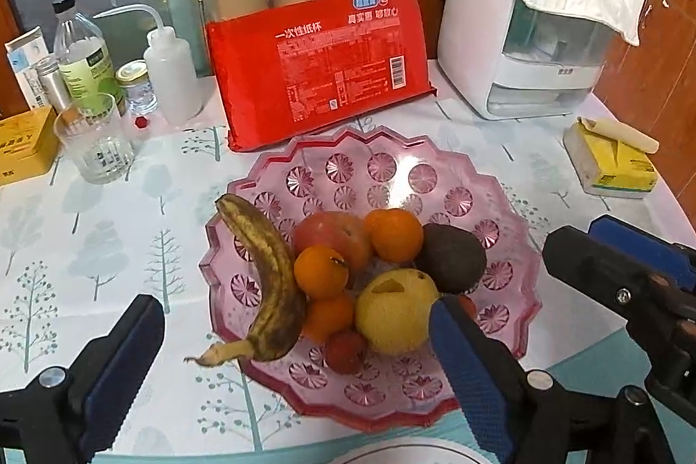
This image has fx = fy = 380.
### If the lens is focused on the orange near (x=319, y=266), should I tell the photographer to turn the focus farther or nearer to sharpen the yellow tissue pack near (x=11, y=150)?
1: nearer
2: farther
2: farther

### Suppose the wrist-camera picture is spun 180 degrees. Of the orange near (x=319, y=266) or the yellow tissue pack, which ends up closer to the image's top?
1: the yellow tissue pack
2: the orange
2: the orange

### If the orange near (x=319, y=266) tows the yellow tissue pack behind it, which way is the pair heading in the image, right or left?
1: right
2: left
1: right

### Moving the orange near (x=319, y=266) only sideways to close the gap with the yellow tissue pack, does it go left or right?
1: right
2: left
2: left

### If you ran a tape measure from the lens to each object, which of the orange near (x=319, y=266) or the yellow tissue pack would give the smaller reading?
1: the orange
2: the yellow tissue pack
1: the orange

